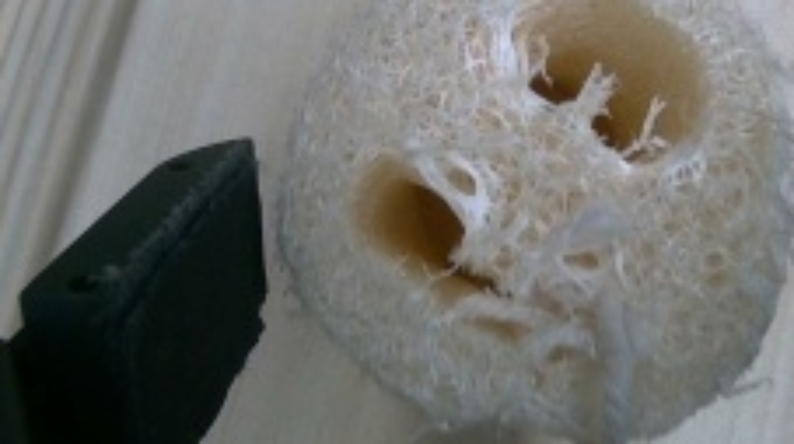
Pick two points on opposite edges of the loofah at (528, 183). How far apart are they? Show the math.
Physical span ≈ 5.8 cm
Endpoints: (300, 117), (790, 260)
Span in the image = √((790 - 300)² + (260 - 117)²) = 510 px
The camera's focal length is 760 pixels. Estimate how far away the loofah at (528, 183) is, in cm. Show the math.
Distance from the camera = focal length · physical span / span in the image = 760 · 5.8 / 510 = 8.6 cm
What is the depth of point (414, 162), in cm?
8.7
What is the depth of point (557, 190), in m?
0.085
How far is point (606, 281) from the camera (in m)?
0.081
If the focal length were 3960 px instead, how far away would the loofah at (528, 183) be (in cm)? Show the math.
Distance from the camera = focal length · physical span / span in the image = 3960 · 5.8 / 510 = 45.0 cm
